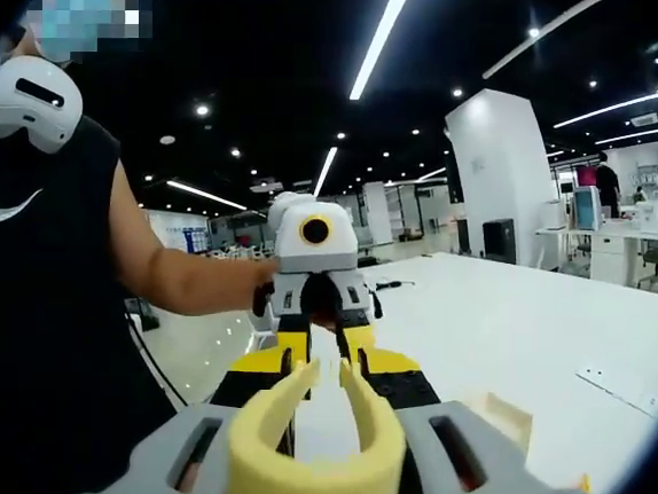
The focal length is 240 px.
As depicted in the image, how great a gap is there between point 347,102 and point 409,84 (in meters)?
0.89

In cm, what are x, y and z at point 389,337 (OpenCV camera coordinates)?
(18.8, 28.3, 70.6)

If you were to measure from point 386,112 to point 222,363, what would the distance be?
13.010 ft

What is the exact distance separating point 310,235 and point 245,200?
5.60 m

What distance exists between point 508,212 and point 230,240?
5498 millimetres

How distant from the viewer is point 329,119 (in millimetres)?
3321

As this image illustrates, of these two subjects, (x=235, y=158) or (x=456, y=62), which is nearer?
(x=456, y=62)

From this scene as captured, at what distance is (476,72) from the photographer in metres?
2.00

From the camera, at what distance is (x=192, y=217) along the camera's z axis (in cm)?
531.5

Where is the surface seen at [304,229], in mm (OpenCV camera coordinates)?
(-22, -15, 215)

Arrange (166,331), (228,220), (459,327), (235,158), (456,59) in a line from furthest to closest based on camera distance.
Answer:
1. (228,220)
2. (235,158)
3. (166,331)
4. (456,59)
5. (459,327)

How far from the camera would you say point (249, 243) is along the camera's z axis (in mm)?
5469

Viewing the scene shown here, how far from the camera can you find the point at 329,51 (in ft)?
5.96

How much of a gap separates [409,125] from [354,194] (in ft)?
7.14

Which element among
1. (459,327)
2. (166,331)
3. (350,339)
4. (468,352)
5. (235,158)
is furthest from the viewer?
(235,158)

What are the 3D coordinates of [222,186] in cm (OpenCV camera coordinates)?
(-239.9, -137.3, 500.6)

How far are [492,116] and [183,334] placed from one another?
5.17 metres

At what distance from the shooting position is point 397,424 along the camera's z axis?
52mm

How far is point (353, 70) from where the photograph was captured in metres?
2.18

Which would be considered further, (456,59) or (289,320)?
(456,59)

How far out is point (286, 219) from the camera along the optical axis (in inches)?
8.52

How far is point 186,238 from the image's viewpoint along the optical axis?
513.2 cm

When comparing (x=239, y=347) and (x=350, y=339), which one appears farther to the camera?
(x=239, y=347)
